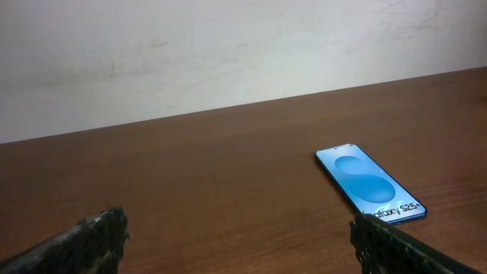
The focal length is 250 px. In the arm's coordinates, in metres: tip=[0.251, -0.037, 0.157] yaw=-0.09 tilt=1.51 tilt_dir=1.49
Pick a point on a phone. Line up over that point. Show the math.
Phone: at (379, 198)
Where the gripper would land: below the image
Error right in the image ≈ 0.155 m
Error up in the image ≈ 0.170 m
Image right, in the arm's axes = (cos(yaw), sin(yaw)) = (cos(-0.09), sin(-0.09)) = (0.996, -0.090)
Image up, in the arm's axes = (-sin(yaw), cos(yaw)) = (0.090, 0.996)
Move = error right * image right + error up * image up = 0.155 * (0.996, -0.090) + 0.170 * (0.090, 0.996) = (0.170, 0.155) m
Goal = tip + move = (0.251, -0.037) + (0.170, 0.155) = (0.421, 0.118) m
Length of the move = sqrt(0.170^2 + 0.155^2) = 0.230 m
Already lined up (within 0.02 m)? 0.230 >= 0.02, so no
